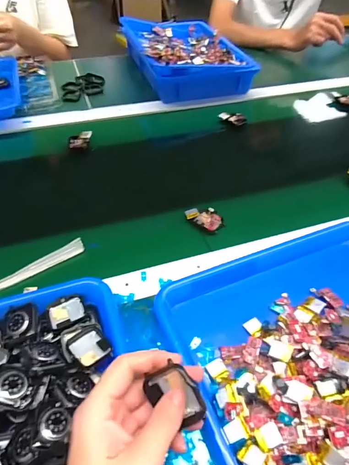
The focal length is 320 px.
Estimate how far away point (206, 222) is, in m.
0.491
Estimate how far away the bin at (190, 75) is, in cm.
81.7
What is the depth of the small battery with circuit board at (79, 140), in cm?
62.2
